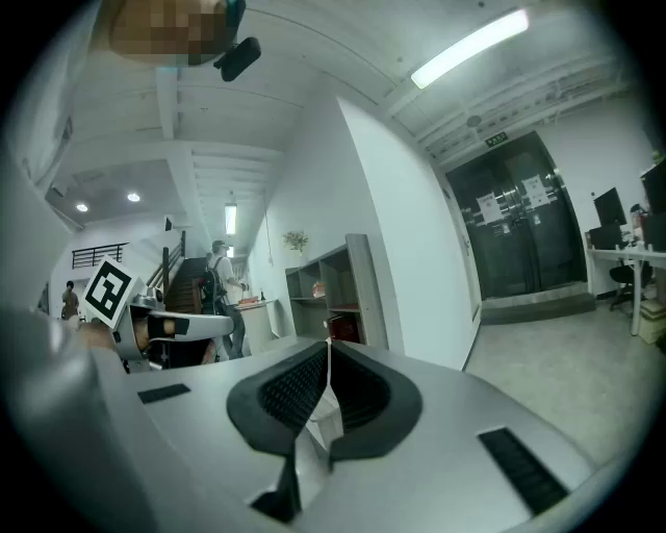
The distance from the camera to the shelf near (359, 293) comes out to 63 centimetres.
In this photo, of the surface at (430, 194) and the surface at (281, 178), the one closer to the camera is the surface at (430, 194).
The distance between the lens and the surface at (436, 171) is 186 centimetres.
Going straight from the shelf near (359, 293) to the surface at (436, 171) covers 240 centimetres.
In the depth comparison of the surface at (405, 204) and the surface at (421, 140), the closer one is the surface at (405, 204).
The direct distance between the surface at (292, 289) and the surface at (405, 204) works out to 110 centimetres.
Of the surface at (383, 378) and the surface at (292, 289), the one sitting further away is the surface at (292, 289).
